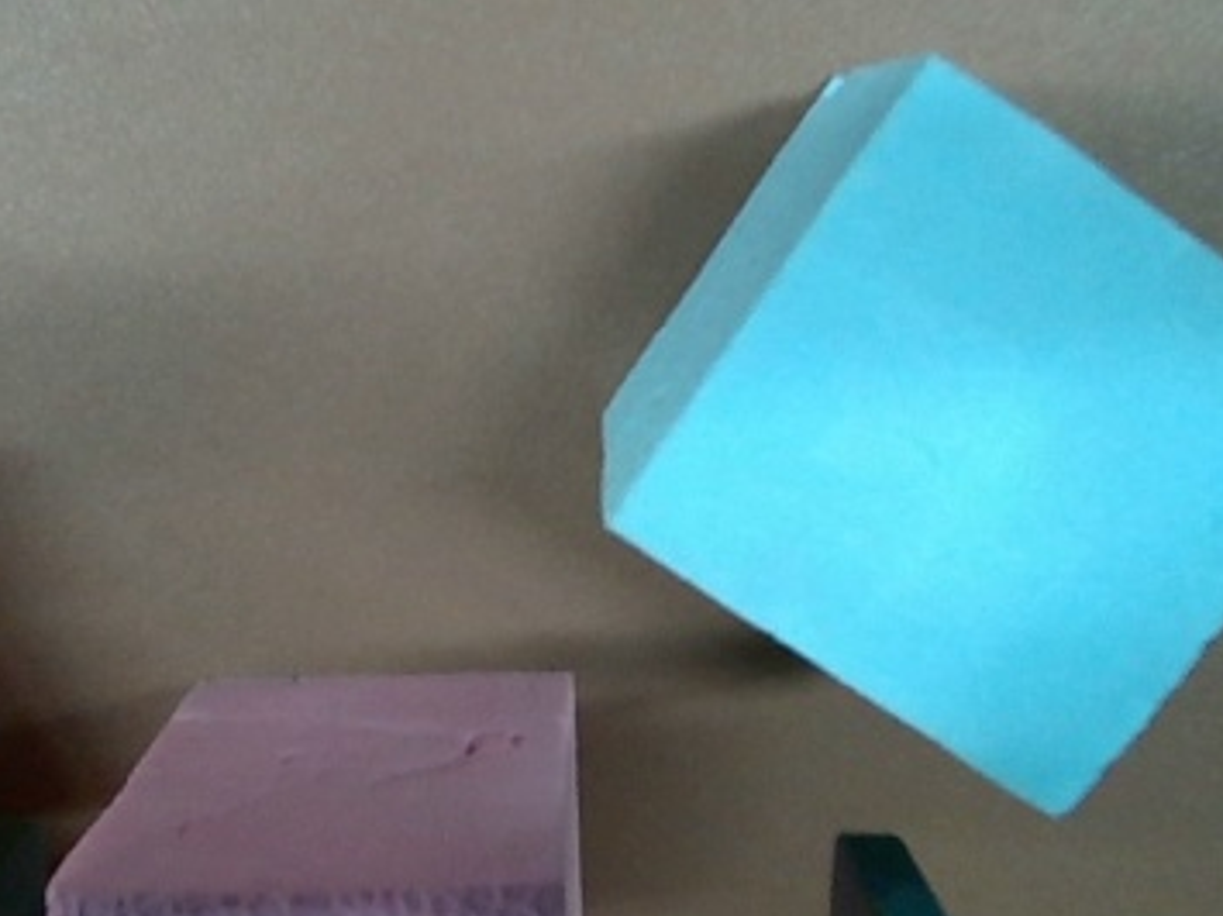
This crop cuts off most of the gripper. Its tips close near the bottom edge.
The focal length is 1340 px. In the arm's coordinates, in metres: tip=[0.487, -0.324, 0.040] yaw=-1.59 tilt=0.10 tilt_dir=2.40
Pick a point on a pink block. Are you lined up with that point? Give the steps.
Pink block: at (325, 914)
Spot straight below the gripper: (440, 901)
Offset right in the picture ≈ -0.011 m
Offset up in the picture ≈ 0.007 m
Picture right, in the arm's axes = (cos(yaw), sin(yaw)) = (cos(-1.59), sin(-1.59)) = (-0.019, -1.000)
Picture up, in the arm's axes = (-sin(yaw), cos(yaw)) = (1.000, -0.019)
Move = offset right × picture right + offset up × picture up = -0.011 × (-0.019, -1.000) + 0.007 × (1.000, -0.019) = (0.007, 0.011) m
Goal = tip + move = (0.487, -0.324) + (0.007, 0.011) = (0.494, -0.313) m
Distance to move = √(0.007² + 0.011²) = 0.013 m
Lined up (within 0.02 m)? 0.013 < 0.02, so yes
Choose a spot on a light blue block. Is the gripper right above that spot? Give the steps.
Light blue block: at (1014, 466)
Spot straight below the gripper: (440, 901)
Offset right in the picture ≈ 0.063 m
Offset up in the picture ≈ 0.058 m
Picture right, in the arm's axes = (cos(yaw), sin(yaw)) = (cos(-1.59), sin(-1.59)) = (-0.019, -1.000)
Picture up, in the arm's axes = (-sin(yaw), cos(yaw)) = (1.000, -0.019)
Move = offset right × picture right + offset up × picture up = 0.063 × (-0.019, -1.000) + 0.058 × (1.000, -0.019) = (0.057, -0.064) m
Goal = tip + move = (0.487, -0.324) + (0.057, -0.064) = (0.544, -0.388) m
Distance to move = √(0.057² + (-0.064)²) = 0.086 m
Lined up (within 0.02 m)? 0.086 ≥ 0.02, so no
